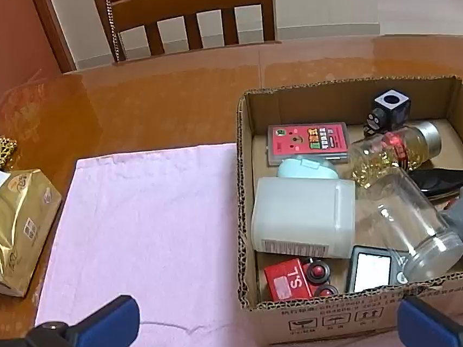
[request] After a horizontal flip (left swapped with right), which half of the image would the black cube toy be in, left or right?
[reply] left
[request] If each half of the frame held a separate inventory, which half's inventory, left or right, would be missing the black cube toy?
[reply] left
